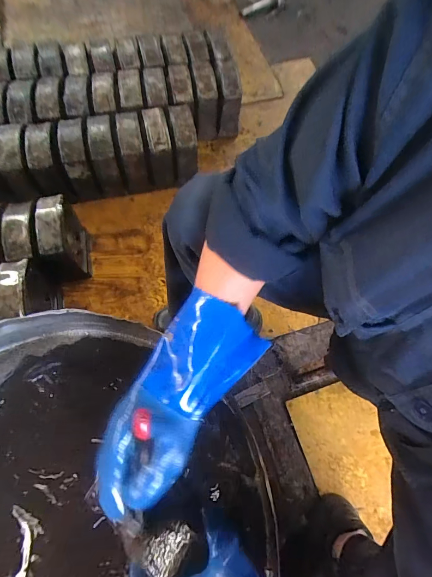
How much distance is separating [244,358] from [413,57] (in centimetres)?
27.4

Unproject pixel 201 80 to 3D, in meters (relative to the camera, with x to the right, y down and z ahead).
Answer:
(-0.043, -0.601, 0.917)

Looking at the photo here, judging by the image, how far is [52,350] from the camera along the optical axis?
50.2 cm

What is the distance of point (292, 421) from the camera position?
0.742 meters

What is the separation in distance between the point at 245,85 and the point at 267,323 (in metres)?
0.904

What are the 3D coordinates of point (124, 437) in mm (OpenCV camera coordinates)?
(-90, 147, 314)

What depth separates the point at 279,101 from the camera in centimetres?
110.4

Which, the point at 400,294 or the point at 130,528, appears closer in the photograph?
the point at 400,294

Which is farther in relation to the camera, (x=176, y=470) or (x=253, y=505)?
(x=253, y=505)

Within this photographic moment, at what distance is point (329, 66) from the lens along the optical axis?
23.4cm

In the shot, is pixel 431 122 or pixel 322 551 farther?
pixel 322 551

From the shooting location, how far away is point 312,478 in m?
0.707

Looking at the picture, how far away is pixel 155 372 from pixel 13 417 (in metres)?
0.282

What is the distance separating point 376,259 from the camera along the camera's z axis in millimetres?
233

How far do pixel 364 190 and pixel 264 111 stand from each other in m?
1.004

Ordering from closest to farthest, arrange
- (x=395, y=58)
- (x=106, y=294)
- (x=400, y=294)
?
(x=395, y=58), (x=400, y=294), (x=106, y=294)

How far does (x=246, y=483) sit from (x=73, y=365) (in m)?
0.313

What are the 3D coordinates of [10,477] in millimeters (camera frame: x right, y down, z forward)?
(-282, 260, 436)

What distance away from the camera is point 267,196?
0.898ft

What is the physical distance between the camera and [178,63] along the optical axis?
3.193 ft

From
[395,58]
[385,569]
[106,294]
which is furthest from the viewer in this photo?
[106,294]

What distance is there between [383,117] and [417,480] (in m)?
0.373

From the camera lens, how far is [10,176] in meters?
0.825
